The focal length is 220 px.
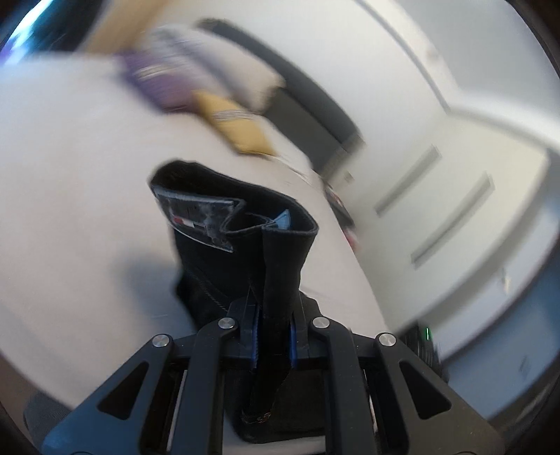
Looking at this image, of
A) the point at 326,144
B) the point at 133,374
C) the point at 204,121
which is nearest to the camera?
the point at 133,374

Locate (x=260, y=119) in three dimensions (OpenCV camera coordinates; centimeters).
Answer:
(-10.5, -93.7, 164.6)

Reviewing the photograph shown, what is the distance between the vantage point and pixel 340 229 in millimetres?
1354

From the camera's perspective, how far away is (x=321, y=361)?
0.066 meters

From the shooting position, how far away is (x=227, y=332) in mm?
73

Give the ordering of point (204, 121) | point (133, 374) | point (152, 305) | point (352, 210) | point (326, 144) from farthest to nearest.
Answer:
point (352, 210) > point (326, 144) > point (204, 121) > point (152, 305) > point (133, 374)

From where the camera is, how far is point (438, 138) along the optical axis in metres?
1.914

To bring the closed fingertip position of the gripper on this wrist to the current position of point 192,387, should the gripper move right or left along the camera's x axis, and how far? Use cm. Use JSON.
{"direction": "left", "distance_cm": 2.2}

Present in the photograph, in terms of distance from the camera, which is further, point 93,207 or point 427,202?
point 427,202

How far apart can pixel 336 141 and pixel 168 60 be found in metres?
1.712

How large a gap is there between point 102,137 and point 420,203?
234.2 cm

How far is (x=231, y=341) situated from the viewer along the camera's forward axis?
0.072 m

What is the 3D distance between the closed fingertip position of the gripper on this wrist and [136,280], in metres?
0.192

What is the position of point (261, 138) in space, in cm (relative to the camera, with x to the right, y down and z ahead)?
(-6.2, -47.1, 102.8)

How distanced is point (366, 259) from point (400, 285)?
0.509m

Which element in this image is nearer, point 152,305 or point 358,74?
point 152,305

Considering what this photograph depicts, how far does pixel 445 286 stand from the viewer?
4.037 ft

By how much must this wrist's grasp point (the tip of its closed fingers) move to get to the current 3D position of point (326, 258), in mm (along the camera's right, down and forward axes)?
(193, 59, 649)

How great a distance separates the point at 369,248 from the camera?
2069mm

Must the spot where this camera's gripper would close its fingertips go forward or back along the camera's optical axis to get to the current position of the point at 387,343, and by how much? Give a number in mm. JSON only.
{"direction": "back", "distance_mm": 68}

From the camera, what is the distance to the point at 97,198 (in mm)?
240

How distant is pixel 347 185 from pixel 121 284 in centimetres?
253.4

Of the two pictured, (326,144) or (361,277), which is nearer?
(361,277)

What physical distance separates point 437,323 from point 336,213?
4.943ft

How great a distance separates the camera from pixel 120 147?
0.345 metres

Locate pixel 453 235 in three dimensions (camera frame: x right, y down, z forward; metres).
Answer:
(1.492, 0.025, 1.360)

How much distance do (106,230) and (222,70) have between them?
4.618 feet
